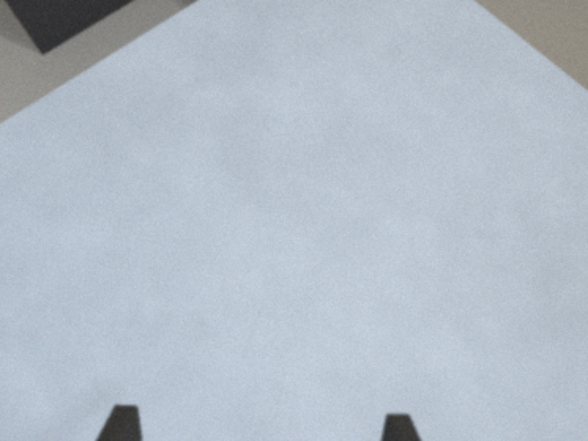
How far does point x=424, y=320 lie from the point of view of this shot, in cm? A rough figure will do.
25 cm

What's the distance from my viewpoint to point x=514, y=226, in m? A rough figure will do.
0.28 m

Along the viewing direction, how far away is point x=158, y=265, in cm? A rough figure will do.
25 cm

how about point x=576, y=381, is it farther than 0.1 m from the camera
Yes

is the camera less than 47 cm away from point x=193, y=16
Yes

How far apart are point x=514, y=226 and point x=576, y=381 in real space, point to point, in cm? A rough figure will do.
11 cm

